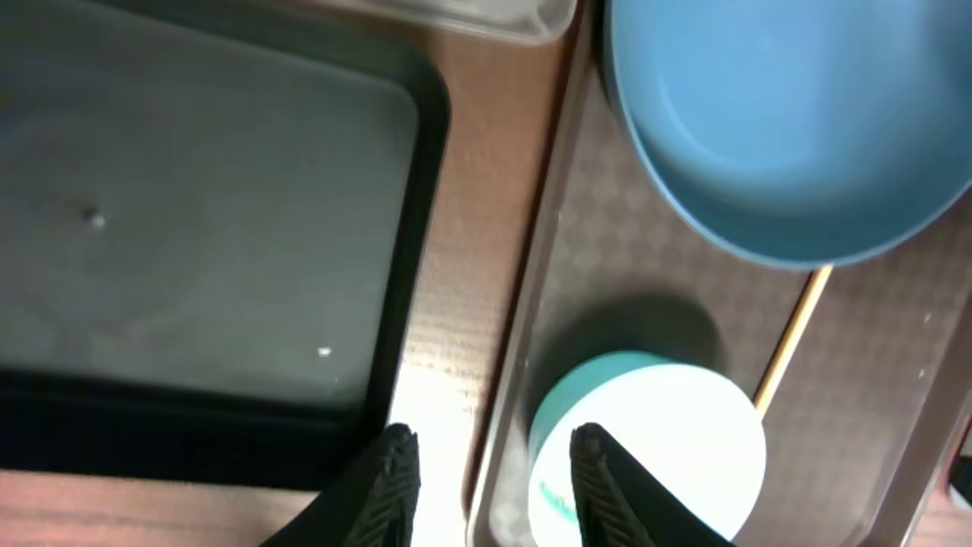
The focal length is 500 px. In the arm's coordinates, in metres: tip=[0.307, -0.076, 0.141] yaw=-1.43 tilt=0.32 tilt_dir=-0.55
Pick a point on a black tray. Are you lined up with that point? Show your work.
Black tray: at (224, 128)
Spot straight below the gripper: (423, 279)
Error right in the picture: about -0.082 m
Error up in the picture: about 0.068 m
Picture right, in the arm's axes = (cos(yaw), sin(yaw)) = (cos(-1.43), sin(-1.43)) = (0.140, -0.990)
Picture up, in the arm's axes = (-sin(yaw), cos(yaw)) = (0.990, 0.140)
Move = error right * picture right + error up * picture up = -0.082 * (0.140, -0.990) + 0.068 * (0.990, 0.140) = (0.056, 0.091) m
Target = tip + move = (0.307, -0.076) + (0.056, 0.091) = (0.363, 0.015) m
Distance to move = sqrt(0.056^2 + 0.091^2) = 0.107 m
Lined up (within 0.02 m)? 0.107 >= 0.02, so no
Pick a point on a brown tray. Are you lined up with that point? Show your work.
Brown tray: at (632, 287)
Spot straight below the gripper: (423, 279)
Error right in the picture: about 0.108 m
Error up in the picture: about -0.007 m
Picture right, in the arm's axes = (cos(yaw), sin(yaw)) = (cos(-1.43), sin(-1.43)) = (0.140, -0.990)
Picture up, in the arm's axes = (-sin(yaw), cos(yaw)) = (0.990, 0.140)
Move = error right * picture right + error up * picture up = 0.108 * (0.140, -0.990) + (-0.007) * (0.990, 0.140) = (0.008, -0.108) m
Target = tip + move = (0.307, -0.076) + (0.008, -0.108) = (0.315, -0.184) m
Distance to move = sqrt(0.008^2 + (-0.108)^2) = 0.108 m
Lined up (within 0.02 m)? 0.108 >= 0.02, so no
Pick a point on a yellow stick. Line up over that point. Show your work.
Yellow stick: at (817, 280)
Spot straight below the gripper: (423, 279)
Error right in the picture: about 0.220 m
Error up in the picture: about -0.006 m
Picture right, in the arm's axes = (cos(yaw), sin(yaw)) = (cos(-1.43), sin(-1.43)) = (0.140, -0.990)
Picture up, in the arm's axes = (-sin(yaw), cos(yaw)) = (0.990, 0.140)
Move = error right * picture right + error up * picture up = 0.220 * (0.140, -0.990) + (-0.006) * (0.990, 0.140) = (0.025, -0.219) m
Target = tip + move = (0.307, -0.076) + (0.025, -0.219) = (0.332, -0.295) m
Distance to move = sqrt(0.025^2 + (-0.219)^2) = 0.220 m
Lined up to begin with (within 0.02 m)? 0.220 >= 0.02, so no
